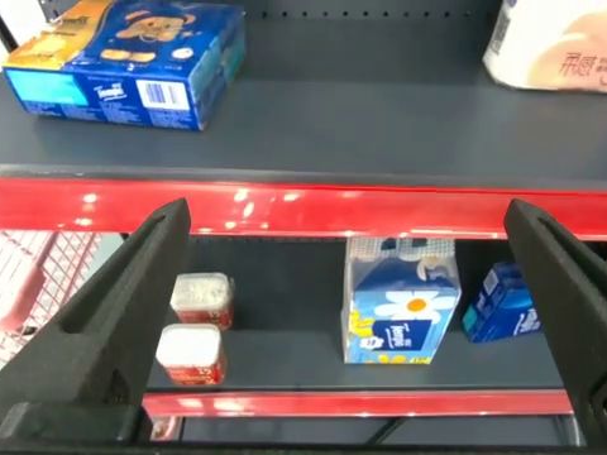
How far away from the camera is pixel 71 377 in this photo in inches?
2.75

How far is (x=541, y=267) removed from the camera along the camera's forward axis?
0.106m

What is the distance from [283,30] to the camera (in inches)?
19.43

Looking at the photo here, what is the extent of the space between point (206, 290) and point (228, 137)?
37.0 centimetres

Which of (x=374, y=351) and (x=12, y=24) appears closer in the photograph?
(x=374, y=351)

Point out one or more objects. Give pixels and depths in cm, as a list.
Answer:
- lower-shelf tissue pack (401, 315): 53.8 cm
- cans (195, 335): 60.2 cm

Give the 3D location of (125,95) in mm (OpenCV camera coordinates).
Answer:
(-141, -106, 335)

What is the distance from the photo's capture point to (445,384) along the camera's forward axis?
628 millimetres

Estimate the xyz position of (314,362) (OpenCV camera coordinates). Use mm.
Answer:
(19, 214, 659)

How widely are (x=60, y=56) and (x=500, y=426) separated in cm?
107.2

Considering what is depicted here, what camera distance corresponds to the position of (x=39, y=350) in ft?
0.245

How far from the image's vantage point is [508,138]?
1.141 feet

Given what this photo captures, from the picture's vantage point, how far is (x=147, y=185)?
309 mm

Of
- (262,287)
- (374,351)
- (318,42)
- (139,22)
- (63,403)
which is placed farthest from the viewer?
(262,287)

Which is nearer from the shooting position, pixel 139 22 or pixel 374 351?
pixel 139 22

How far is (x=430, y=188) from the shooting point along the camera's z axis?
30.9 centimetres

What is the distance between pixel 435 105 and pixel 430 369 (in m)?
0.434

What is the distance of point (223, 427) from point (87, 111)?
0.830 metres
